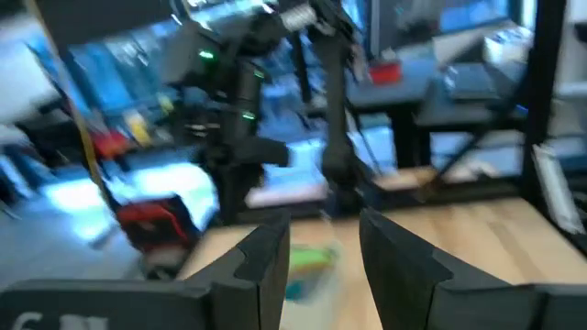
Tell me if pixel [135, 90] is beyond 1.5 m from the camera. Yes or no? yes
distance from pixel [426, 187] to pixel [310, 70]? Close to 62.7 cm.
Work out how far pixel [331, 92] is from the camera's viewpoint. 60.0 cm, roughly.
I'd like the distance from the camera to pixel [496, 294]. 4.2 cm.
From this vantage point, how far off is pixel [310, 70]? Roughly 105.6 cm.
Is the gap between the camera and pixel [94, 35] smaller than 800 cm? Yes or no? yes
